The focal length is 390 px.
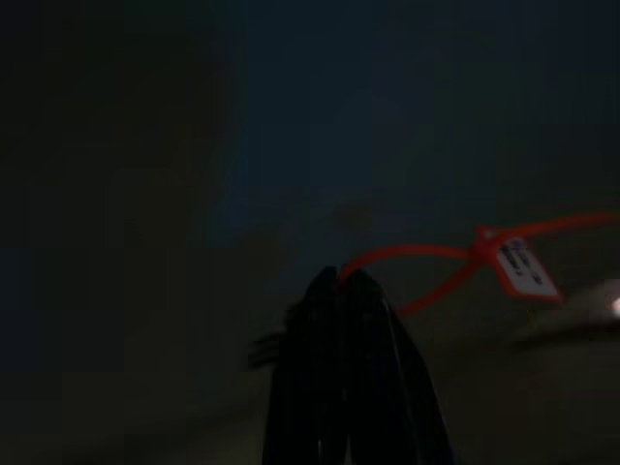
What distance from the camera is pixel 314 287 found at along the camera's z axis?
9.4 centimetres
